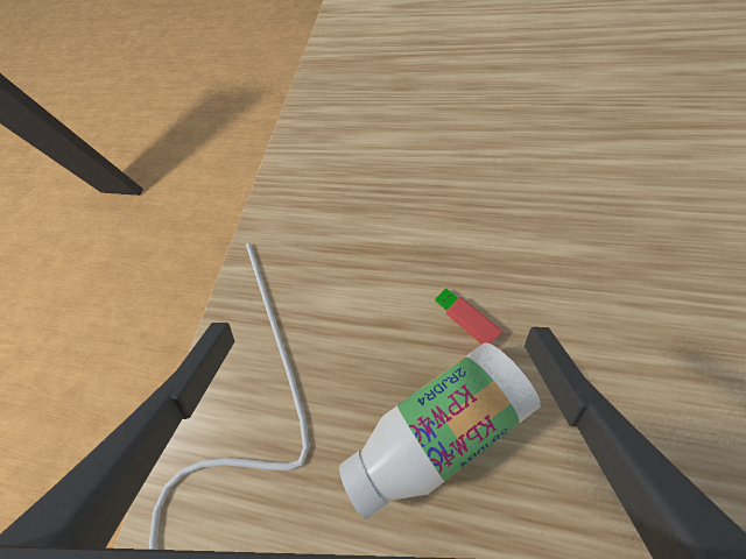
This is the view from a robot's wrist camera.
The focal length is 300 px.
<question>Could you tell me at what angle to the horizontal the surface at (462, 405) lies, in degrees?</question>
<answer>8</answer>
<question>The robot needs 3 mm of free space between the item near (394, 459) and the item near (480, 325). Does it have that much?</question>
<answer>yep</answer>
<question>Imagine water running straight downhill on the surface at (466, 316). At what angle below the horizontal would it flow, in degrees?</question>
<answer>2</answer>
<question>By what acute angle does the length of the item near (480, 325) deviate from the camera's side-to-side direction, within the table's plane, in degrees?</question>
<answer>46</answer>
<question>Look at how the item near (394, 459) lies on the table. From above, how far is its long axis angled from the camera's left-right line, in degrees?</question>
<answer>33</answer>
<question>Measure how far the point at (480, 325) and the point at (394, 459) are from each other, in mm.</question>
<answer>103</answer>
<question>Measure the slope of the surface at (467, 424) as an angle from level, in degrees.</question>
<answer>14</answer>
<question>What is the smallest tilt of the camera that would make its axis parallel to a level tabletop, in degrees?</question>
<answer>66</answer>
